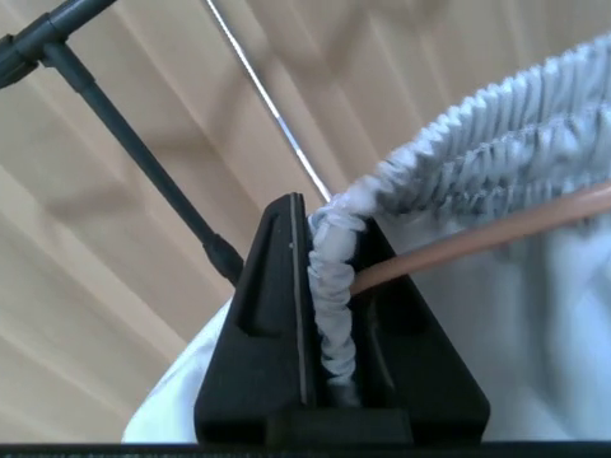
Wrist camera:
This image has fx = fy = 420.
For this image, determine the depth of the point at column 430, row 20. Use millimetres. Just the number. 604
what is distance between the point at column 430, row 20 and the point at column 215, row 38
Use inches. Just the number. 12.3
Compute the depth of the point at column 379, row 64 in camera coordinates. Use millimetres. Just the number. 622
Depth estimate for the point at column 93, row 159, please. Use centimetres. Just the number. 58.0
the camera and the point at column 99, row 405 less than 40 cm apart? no
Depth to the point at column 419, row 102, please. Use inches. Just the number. 26.1
